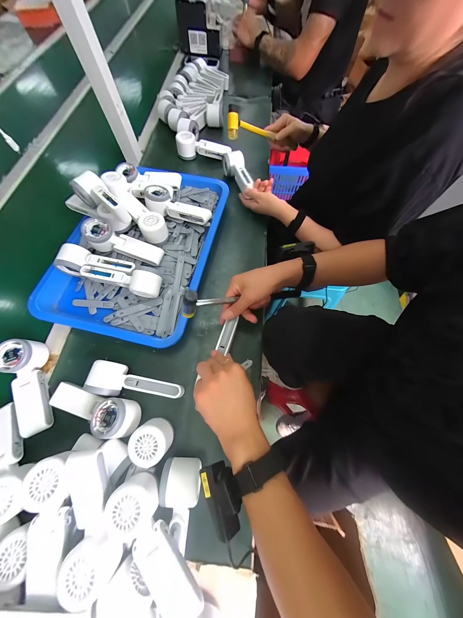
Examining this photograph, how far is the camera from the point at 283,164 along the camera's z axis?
1.189 metres

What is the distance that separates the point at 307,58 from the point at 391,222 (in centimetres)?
90.1

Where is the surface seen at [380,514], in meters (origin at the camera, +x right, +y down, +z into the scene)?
(0.708, 0.975, 0.970)

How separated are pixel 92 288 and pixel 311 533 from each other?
55.1cm

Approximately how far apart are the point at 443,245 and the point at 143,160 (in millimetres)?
782

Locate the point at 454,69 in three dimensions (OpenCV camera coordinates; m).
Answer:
(0.332, -0.357, 0.304)

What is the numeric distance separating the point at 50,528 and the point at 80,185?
575 millimetres

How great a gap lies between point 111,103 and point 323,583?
0.926 meters

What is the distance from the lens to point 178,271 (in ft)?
1.524

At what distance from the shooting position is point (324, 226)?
1.671 ft

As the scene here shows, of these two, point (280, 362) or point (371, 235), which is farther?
point (371, 235)

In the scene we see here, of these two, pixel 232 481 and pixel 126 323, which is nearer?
pixel 232 481

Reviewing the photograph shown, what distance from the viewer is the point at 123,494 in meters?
0.265

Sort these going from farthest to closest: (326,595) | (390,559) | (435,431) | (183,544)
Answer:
1. (390,559)
2. (183,544)
3. (435,431)
4. (326,595)

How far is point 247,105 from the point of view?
797 millimetres

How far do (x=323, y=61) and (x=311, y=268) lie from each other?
41.33 inches

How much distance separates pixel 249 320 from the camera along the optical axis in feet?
1.290

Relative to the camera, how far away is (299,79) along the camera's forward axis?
90.4 centimetres

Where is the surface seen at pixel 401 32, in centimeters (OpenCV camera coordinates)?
(24.6, -40.0, 29.5)

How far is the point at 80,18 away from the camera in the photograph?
40.6 cm

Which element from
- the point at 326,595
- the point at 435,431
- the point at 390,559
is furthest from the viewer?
the point at 390,559

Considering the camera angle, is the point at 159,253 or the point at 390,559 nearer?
the point at 159,253

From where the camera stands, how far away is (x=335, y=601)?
18.3 cm
